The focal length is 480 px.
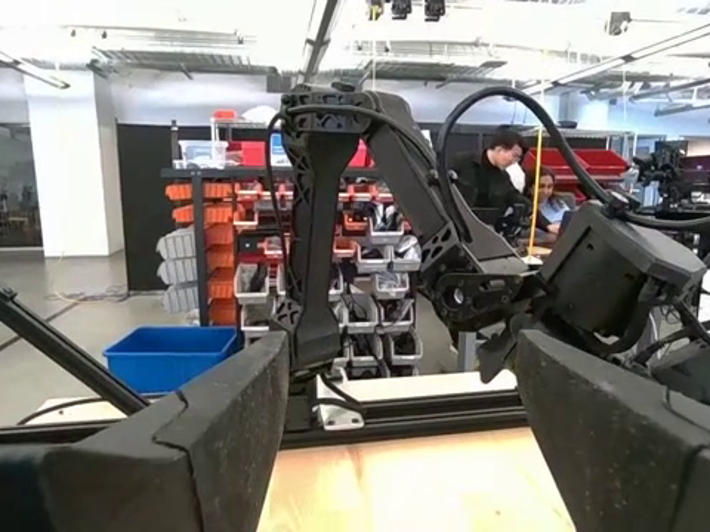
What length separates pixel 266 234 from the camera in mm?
2227

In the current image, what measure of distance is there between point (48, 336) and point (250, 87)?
4.973 meters

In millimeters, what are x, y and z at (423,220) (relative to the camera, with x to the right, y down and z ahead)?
(56, -36, 386)

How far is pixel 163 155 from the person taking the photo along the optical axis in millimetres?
4034

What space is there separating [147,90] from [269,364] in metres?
5.594

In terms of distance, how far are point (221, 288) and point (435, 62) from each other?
11.319 ft

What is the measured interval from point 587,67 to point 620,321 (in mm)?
5394

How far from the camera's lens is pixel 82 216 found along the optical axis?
16.213 feet

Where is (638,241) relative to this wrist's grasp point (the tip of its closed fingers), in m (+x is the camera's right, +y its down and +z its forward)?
(0.156, -0.033, 0.169)

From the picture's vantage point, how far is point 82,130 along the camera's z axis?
15.824 feet

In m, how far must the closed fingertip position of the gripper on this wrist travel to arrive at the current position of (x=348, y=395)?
0.555

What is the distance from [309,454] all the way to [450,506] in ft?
0.574

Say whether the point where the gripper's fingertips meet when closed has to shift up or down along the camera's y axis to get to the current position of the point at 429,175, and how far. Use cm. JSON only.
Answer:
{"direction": "up", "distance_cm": 9.3}

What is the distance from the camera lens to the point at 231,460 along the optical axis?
70 millimetres

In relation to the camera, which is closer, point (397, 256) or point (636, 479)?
point (636, 479)

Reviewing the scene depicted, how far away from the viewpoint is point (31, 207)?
4895 millimetres

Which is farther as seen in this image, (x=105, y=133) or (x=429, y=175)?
(x=105, y=133)

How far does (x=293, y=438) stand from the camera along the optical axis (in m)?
0.577

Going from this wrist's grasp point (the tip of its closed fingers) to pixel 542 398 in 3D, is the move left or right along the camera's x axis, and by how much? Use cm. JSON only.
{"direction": "right", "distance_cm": 2.6}

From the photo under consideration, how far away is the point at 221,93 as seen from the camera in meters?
5.003

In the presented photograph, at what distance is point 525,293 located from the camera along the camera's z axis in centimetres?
33.2

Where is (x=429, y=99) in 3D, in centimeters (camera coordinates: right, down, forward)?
(79.6, -176.8, 507.1)

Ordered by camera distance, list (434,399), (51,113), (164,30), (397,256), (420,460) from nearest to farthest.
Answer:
(420,460)
(434,399)
(397,256)
(164,30)
(51,113)

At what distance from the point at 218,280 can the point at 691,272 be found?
2.501 metres

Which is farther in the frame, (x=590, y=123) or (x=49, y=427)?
(x=590, y=123)

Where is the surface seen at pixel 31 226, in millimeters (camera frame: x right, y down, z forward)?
(-3360, -408, 4921)

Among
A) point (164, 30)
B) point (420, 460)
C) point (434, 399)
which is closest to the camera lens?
point (420, 460)
